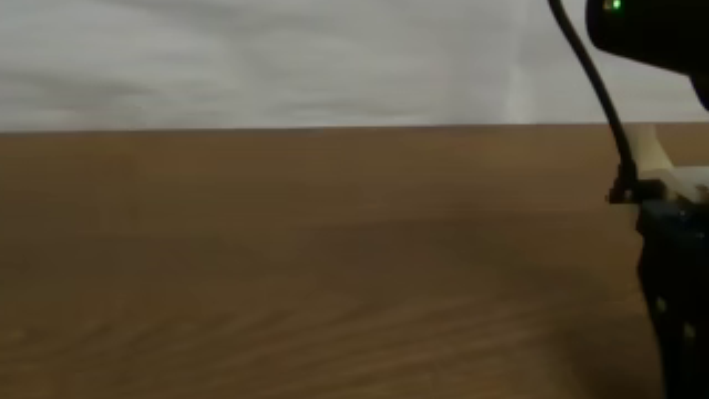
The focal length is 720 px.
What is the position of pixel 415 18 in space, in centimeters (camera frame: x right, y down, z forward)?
(5.4, -15.6, 62.1)

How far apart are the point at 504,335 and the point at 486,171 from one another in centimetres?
20.9

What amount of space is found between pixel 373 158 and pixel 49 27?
274mm

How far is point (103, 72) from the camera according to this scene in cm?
60.7

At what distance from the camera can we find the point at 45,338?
38.8 centimetres

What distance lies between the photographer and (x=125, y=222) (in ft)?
1.620

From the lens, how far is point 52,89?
608 millimetres

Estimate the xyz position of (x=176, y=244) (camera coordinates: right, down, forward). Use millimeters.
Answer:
(-113, 29, 471)

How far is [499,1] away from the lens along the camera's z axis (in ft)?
2.042

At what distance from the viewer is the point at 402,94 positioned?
65.4 cm

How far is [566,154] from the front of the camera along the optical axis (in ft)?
2.042

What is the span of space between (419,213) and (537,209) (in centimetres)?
9.1

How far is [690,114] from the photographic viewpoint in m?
0.703

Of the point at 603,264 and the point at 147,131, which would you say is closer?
the point at 603,264

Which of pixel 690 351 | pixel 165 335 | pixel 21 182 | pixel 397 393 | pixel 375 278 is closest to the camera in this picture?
pixel 690 351

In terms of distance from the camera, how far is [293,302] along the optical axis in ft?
1.382

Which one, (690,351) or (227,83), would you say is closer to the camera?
(690,351)

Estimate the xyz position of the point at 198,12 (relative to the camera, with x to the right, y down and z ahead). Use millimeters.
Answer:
(-124, -151, 595)

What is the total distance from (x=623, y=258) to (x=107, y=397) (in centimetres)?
33.0

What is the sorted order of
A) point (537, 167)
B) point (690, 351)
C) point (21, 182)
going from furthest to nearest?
point (537, 167), point (21, 182), point (690, 351)

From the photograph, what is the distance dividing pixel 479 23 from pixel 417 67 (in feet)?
0.220

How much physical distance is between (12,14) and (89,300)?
27.8cm

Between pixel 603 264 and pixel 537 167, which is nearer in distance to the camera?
pixel 603 264
